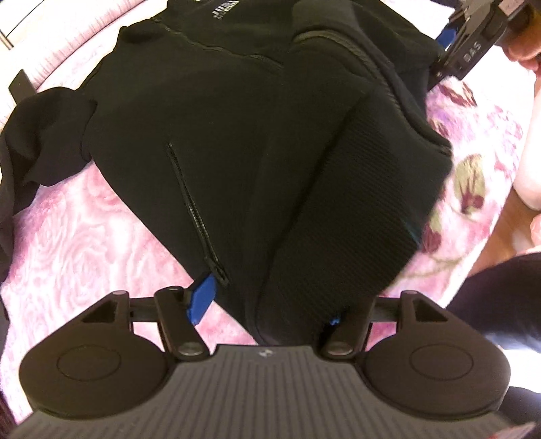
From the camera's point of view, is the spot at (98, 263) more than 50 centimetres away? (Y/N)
N
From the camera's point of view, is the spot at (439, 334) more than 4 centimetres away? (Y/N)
Y
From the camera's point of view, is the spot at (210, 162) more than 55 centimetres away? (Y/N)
N
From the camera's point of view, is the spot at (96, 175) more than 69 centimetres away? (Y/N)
N
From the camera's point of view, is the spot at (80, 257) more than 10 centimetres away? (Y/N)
Y
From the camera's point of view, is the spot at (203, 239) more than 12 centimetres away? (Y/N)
Y
